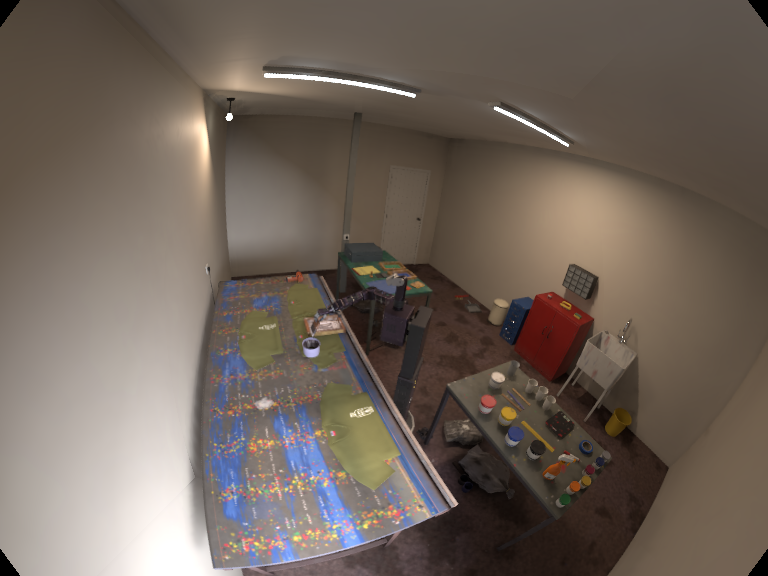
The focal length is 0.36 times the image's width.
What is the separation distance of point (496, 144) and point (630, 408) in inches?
172.69

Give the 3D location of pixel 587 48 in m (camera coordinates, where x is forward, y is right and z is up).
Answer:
(0.542, 0.732, 0.862)

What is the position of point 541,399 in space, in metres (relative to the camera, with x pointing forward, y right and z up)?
(1.743, 1.174, -0.831)

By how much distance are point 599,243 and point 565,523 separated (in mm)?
3045

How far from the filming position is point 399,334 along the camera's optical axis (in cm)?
164.7

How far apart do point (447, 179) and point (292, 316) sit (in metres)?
4.39

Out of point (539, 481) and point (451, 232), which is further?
point (451, 232)

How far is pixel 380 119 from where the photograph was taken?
382.2cm

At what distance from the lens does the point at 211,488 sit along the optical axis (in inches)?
35.52

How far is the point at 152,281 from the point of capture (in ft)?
3.47

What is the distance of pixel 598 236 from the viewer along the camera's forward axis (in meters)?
2.68

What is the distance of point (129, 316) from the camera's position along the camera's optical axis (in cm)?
78.2

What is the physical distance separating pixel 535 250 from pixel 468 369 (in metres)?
1.98

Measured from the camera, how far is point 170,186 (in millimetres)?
1291

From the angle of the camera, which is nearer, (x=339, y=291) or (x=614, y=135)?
(x=614, y=135)

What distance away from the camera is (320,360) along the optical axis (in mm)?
1869

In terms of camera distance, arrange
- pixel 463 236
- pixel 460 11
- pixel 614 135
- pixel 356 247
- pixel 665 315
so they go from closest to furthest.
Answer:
1. pixel 460 11
2. pixel 614 135
3. pixel 665 315
4. pixel 356 247
5. pixel 463 236

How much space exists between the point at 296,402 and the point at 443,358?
224.0 cm

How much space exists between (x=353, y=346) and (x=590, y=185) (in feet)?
10.98

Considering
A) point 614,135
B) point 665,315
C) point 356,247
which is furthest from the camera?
point 356,247

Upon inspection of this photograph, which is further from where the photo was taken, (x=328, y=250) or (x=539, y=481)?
(x=328, y=250)

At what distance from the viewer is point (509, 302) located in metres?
4.19

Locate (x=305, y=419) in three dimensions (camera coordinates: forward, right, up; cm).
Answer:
(141.3, -44.2, -74.0)
